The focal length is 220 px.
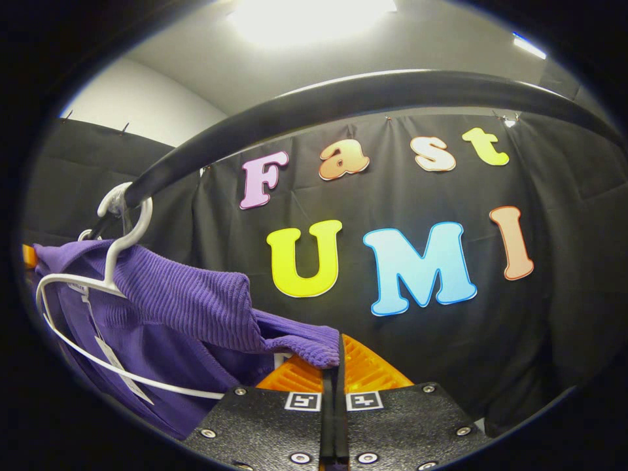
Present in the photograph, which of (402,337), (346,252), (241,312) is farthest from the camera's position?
(346,252)

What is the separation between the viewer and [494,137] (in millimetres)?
621

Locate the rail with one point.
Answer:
[333, 99]

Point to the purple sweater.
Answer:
[188,305]

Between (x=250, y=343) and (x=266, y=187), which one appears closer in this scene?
(x=250, y=343)

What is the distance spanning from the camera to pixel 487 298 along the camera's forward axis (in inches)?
18.57

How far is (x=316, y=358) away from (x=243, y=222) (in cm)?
93.9

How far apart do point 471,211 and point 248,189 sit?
3.306 ft

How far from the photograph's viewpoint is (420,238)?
2.054 ft

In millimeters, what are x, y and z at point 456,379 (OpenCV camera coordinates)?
(462, 554, 410)

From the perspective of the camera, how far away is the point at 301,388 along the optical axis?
0.251 feet

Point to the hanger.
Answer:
[109,262]

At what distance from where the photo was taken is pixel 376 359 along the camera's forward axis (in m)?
0.100

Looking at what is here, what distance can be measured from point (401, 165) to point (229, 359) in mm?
874

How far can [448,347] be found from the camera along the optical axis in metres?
0.466

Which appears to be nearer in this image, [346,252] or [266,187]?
[346,252]

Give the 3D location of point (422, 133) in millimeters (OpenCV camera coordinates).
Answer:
(498, -557, 776)

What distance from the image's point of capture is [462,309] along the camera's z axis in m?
0.495

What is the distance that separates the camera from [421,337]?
0.511 metres

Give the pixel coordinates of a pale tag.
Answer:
[133,386]

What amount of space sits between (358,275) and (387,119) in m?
0.894
